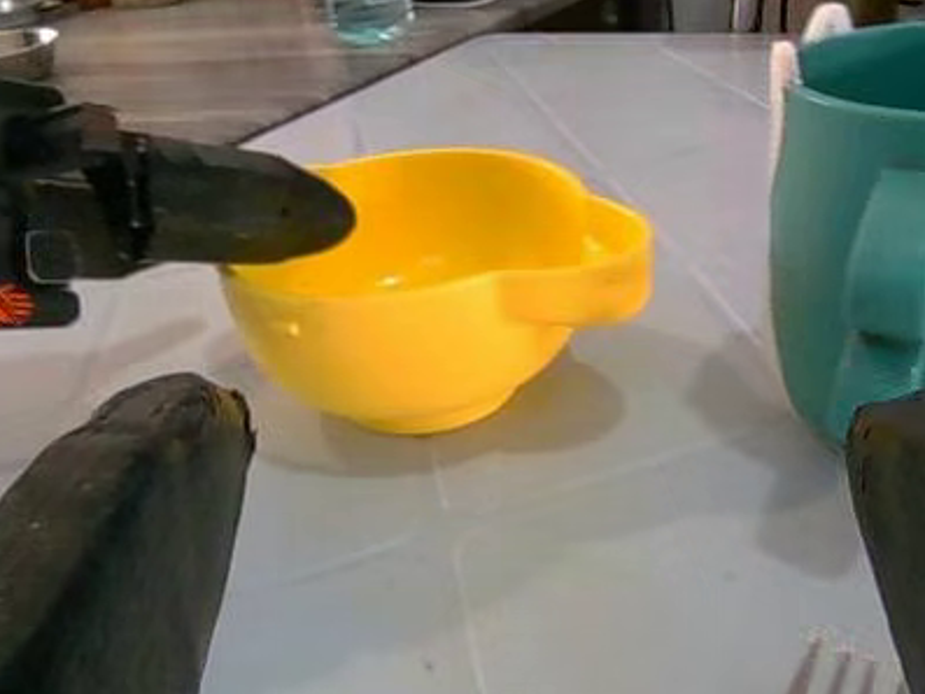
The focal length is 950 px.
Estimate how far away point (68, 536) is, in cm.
6.6
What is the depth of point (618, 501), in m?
0.24
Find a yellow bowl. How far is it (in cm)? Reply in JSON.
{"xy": [478, 255], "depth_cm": 31.2}
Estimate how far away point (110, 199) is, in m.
0.22
